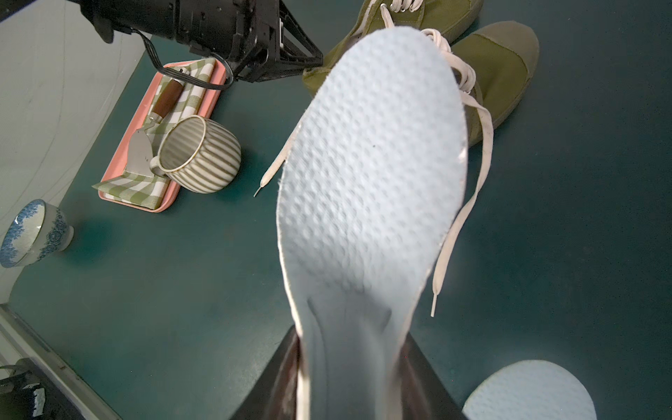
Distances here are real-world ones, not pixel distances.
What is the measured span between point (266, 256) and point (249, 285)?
0.136 ft

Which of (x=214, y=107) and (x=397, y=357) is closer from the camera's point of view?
(x=397, y=357)

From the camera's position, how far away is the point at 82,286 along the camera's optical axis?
0.423 m

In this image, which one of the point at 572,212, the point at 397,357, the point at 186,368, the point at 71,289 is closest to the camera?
the point at 397,357

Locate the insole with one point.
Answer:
[370, 174]

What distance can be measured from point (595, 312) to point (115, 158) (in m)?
0.777

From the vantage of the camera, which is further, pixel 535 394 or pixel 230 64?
pixel 230 64

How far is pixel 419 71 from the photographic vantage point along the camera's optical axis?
0.071 meters

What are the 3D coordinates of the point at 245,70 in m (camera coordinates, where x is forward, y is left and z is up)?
(0.256, 0.103, 0.138)

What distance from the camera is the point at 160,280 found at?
0.369 metres

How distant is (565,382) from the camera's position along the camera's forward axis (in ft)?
0.644

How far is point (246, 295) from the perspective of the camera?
314mm

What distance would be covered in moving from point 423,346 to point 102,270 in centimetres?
54.1

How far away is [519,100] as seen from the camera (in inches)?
10.59

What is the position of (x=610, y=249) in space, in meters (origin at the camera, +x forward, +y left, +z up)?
(0.217, -0.250, -0.037)

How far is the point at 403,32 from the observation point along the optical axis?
0.072m

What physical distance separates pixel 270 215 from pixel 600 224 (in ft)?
1.213

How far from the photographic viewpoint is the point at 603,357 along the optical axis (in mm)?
196
